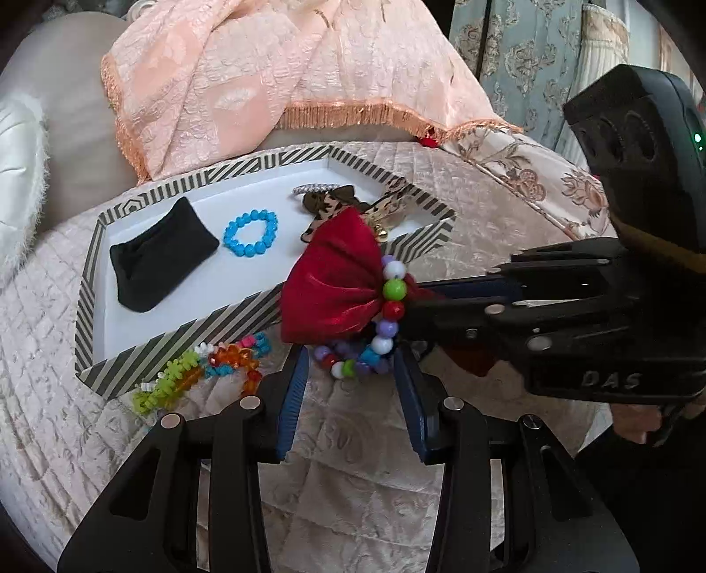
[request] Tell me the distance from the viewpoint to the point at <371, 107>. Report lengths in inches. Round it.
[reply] 18 inches
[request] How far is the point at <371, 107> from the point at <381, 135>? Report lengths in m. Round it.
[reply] 0.10 meters
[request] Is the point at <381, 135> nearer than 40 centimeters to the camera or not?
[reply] no
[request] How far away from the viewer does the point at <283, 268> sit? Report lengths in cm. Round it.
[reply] 21 centimeters
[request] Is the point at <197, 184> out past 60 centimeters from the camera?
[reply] no
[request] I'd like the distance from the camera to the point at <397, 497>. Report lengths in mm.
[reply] 106 millimeters
